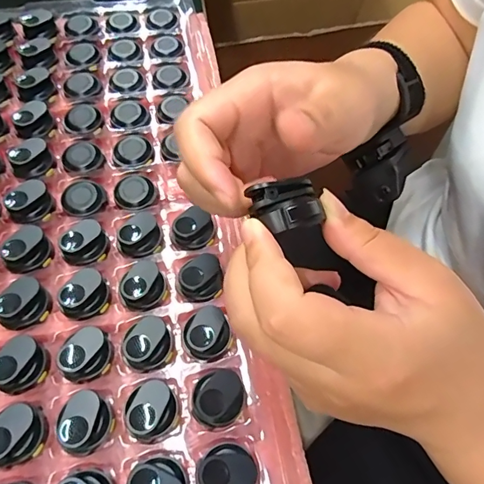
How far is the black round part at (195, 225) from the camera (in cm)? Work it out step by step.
Endpoints: (170, 231), (215, 231)
True size ≈ 3.0 cm
Size in the image = 215 - 170 = 45 px
Focal length ≈ 430 px
Depth = focal length * true size / size in the image = 430 * 3.0 / 45 = 28.7 cm
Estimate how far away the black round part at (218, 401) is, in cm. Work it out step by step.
Endpoints: (219, 368), (219, 427)
True size ≈ 3.2 cm
Size in the image = 427 - 368 = 59 px
Depth = focal length * true size / size in the image = 430 * 3.2 / 59 = 23.3 cm
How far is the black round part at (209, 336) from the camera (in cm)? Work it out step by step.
Endpoints: (207, 305), (207, 361)
True size ≈ 3.3 cm
Size in the image = 361 - 305 = 56 px
Depth = focal length * true size / size in the image = 430 * 3.3 / 56 = 25.3 cm
